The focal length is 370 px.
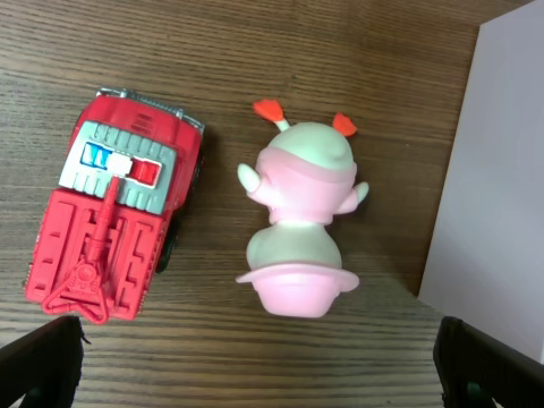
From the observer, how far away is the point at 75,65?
0.195 meters

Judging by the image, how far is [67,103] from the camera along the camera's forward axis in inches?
7.72

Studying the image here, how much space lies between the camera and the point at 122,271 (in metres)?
0.147

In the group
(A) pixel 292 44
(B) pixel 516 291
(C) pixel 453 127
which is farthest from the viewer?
(C) pixel 453 127

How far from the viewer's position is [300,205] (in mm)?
192

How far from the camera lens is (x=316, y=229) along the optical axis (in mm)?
197

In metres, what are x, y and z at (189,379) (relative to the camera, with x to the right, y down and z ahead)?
(-0.052, 0.111, 0.230)

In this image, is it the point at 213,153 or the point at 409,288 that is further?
the point at 409,288

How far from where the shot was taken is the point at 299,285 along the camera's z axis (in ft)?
0.597

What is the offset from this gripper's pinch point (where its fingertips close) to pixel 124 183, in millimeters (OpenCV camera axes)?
(-54, -42, 47)

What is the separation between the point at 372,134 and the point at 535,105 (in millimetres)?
86

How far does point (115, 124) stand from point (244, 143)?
0.270ft

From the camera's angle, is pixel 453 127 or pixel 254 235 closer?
pixel 254 235

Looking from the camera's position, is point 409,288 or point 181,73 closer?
point 181,73

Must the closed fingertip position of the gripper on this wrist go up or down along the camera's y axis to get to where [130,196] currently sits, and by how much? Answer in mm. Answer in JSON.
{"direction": "up", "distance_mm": 37}

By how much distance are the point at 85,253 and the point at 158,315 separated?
0.092 metres

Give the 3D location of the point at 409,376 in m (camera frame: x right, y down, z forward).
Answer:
(0.100, 0.125, 0.268)

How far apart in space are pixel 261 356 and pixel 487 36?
252 millimetres

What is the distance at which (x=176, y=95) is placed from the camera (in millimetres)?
209

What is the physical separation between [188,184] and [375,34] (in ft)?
0.503

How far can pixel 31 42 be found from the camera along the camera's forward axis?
7.43 inches

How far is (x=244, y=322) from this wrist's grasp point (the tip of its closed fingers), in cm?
14.5

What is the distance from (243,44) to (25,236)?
0.164m

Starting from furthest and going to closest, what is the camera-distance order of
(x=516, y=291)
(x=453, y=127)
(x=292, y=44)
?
1. (x=453, y=127)
2. (x=292, y=44)
3. (x=516, y=291)

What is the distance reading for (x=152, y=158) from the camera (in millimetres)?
144

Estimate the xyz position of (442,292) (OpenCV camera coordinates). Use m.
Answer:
(0.110, 0.057, 0.239)

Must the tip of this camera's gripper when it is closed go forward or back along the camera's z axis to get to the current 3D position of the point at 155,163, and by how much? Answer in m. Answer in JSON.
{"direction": "forward", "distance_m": 0.049}
